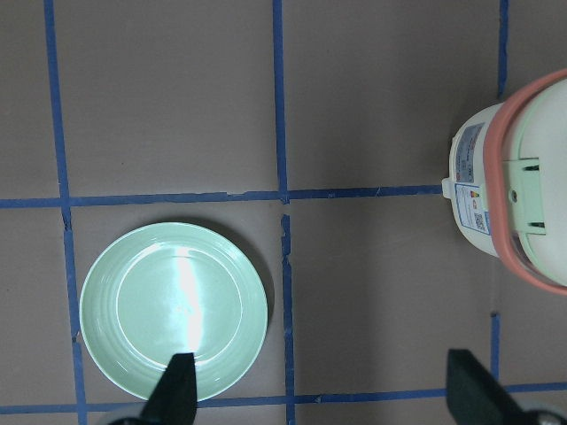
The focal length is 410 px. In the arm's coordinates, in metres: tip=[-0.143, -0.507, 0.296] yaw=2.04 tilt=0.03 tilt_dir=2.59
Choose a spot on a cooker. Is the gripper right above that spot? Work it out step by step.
Cooker: at (524, 177)
Spot straight below the gripper: (290, 239)
Error right in the image ≈ 0.171 m
Error up in the image ≈ 0.069 m
Image right, in the arm's axes = (cos(yaw), sin(yaw)) = (cos(2.04), sin(2.04)) = (-0.452, 0.892)
Image up, in the arm's axes = (-sin(yaw), cos(yaw)) = (-0.892, -0.452)
Move = error right × image right + error up × image up = 0.171 × (-0.452, 0.892) + 0.069 × (-0.892, -0.452) = (-0.139, 0.121) m
Goal = tip + move = (-0.143, -0.507) + (-0.139, 0.121) = (-0.282, -0.386) m
Distance to move = √((-0.139)² + 0.121²) = 0.184 m
Lined up (within 0.02 m)? 0.184 ≥ 0.02, so no
